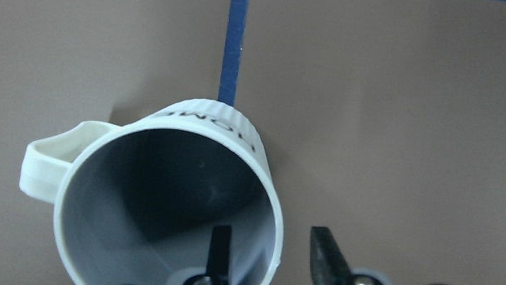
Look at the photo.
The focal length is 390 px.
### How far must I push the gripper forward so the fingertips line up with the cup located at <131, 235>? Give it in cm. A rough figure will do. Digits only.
2

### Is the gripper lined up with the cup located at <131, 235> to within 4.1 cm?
no

